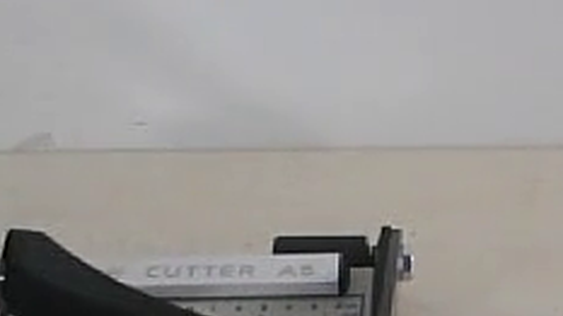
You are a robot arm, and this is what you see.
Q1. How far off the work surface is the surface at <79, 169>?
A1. Its height is 0mm.

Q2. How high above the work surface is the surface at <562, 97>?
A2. It's 31mm up.

